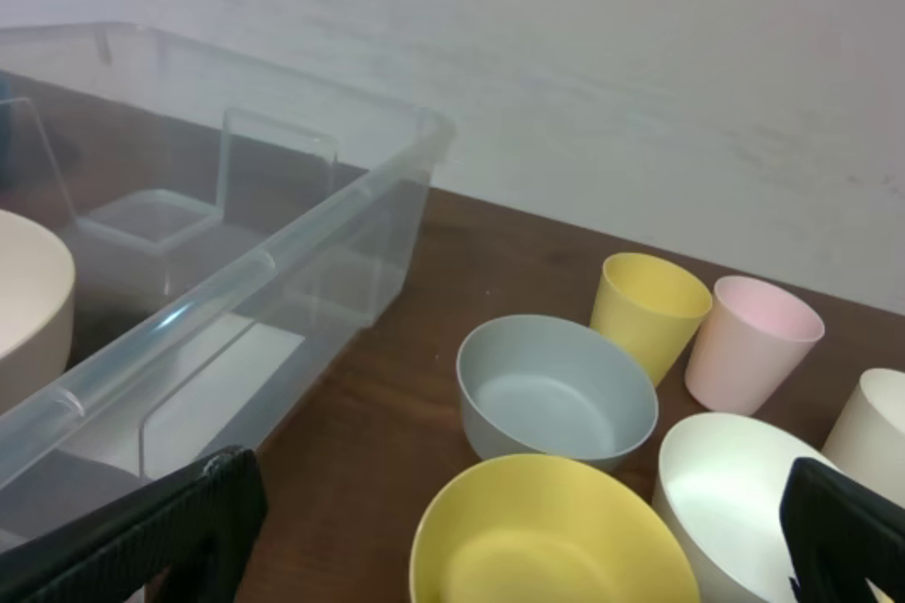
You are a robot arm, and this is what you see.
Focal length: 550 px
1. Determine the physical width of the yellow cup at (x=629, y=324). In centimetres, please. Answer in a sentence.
The real-world width of the yellow cup at (x=629, y=324) is close to 6.8 centimeters.
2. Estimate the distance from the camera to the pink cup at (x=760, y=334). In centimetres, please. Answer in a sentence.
The pink cup at (x=760, y=334) lies at roughly 34.2 centimeters from the camera.
